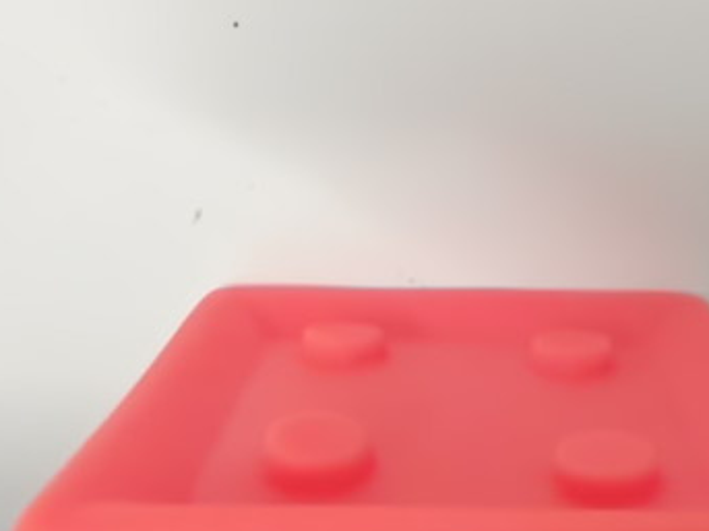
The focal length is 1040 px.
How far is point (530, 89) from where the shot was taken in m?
0.108

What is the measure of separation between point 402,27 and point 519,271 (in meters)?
0.028

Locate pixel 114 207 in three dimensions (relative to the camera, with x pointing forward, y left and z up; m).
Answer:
(0.116, 0.025, 0.006)

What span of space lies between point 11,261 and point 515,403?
0.199 feet

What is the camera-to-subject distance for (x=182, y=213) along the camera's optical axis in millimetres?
115

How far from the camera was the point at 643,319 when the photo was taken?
103 mm

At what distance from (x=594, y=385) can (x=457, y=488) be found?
0.023m

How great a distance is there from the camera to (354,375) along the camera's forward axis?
92mm

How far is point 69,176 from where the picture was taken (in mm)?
115

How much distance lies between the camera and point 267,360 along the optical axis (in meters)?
0.096

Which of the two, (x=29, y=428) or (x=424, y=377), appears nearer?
(x=424, y=377)

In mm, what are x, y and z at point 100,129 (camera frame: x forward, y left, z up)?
(114, 26, 14)

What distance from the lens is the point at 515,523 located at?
67mm

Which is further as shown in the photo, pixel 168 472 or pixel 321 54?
pixel 321 54

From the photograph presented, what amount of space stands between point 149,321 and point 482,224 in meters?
0.038

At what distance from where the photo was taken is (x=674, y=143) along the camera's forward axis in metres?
0.108

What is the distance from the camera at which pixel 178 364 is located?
0.302ft

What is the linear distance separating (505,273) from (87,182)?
0.149 feet

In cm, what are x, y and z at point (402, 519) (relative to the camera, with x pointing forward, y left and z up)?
(6.8, -0.3, -1.7)

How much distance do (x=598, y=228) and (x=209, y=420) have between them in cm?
4.9

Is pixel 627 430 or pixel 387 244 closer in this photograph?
pixel 627 430
